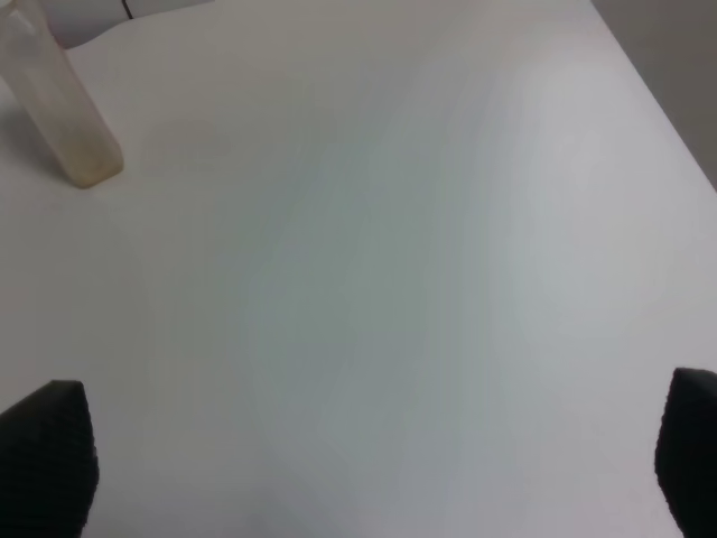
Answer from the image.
With the spot at pixel (496, 442) set to zero depth, the spot at pixel (331, 306) sits at 6.7 centimetres.
With the spot at pixel (242, 395) set to zero depth, the spot at pixel (49, 90) sits at 7.4 centimetres.
The distance from the camera to the spot at pixel (196, 466) is 37.7 centimetres.
The spot at pixel (197, 506) has a depth from the camera of 36.4 centimetres.
